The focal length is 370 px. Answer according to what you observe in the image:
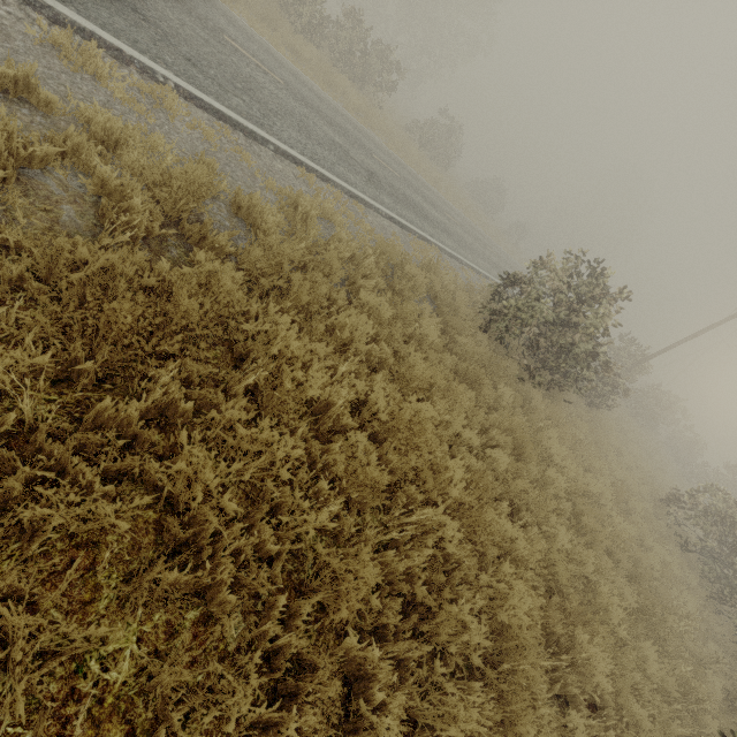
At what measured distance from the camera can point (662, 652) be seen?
695 centimetres

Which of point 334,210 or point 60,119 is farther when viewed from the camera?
point 334,210

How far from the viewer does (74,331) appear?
8.04 feet

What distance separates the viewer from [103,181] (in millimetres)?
3506

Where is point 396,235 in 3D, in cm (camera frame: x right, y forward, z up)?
(80, 1045, 377)

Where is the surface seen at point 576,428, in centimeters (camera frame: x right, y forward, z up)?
(680, 1206, -198)

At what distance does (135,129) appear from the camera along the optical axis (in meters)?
4.48

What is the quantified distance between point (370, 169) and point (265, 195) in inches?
263

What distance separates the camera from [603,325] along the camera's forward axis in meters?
9.31

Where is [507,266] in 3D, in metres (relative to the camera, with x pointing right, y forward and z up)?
(9.18, 24.38, 6.74)

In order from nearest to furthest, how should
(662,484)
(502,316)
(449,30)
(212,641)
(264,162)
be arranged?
(212,641) → (264,162) → (502,316) → (662,484) → (449,30)

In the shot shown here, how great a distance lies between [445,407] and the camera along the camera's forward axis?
5.81 m

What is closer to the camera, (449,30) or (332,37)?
(332,37)

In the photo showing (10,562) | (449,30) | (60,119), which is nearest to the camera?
(10,562)

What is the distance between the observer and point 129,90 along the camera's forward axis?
198 inches

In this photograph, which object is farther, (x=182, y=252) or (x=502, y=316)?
(x=502, y=316)

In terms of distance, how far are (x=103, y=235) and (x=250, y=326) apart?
5.02 ft

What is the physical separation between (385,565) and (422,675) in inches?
34.2

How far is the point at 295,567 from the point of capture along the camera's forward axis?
3100 mm

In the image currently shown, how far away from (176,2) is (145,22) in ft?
7.56

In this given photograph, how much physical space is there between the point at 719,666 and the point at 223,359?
11.2 meters

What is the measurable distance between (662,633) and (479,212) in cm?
3431

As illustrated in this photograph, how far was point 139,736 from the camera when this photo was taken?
6.46 ft
